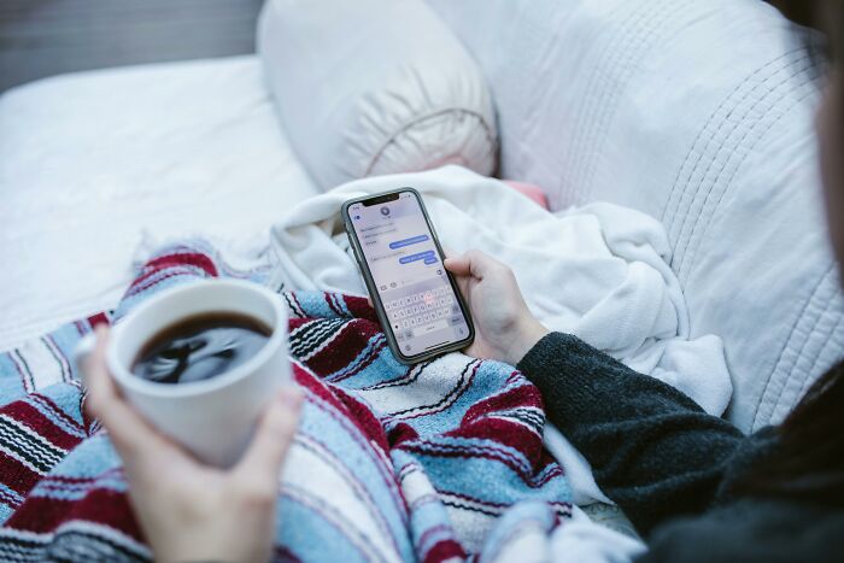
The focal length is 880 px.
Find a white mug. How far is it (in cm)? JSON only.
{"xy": [211, 398], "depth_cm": 42.8}
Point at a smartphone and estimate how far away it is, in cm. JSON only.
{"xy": [406, 275], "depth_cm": 72.3}
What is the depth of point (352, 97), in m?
0.885
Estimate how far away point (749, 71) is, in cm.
65.8
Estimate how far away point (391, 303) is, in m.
0.711
